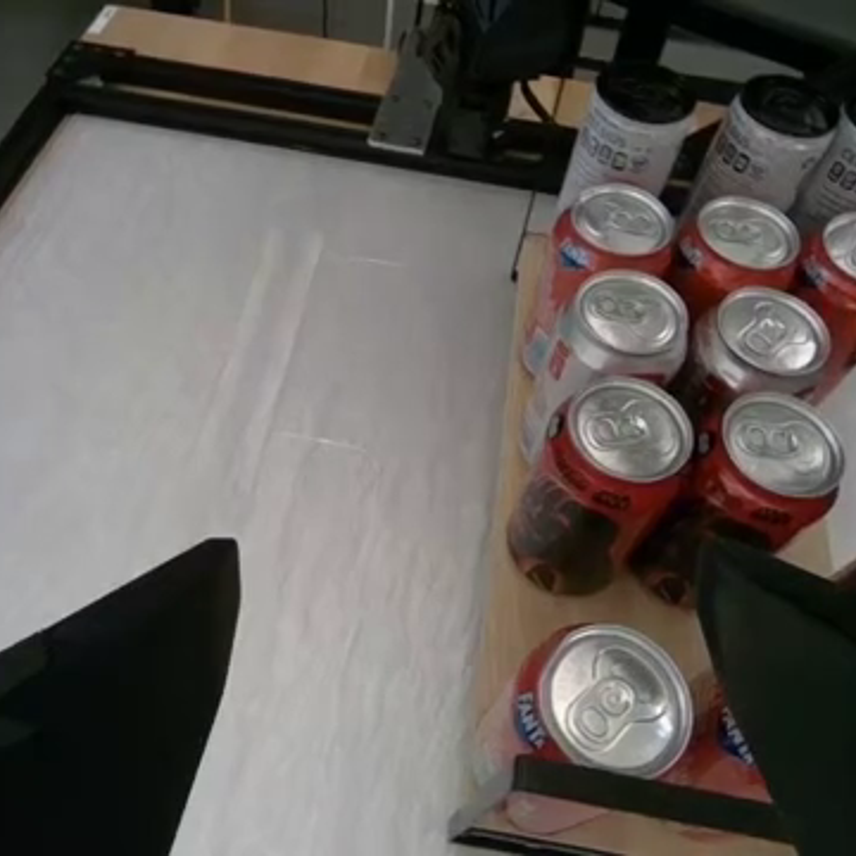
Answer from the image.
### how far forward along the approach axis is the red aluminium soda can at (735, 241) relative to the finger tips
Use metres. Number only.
0.320

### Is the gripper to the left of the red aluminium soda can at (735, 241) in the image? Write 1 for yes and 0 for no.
1

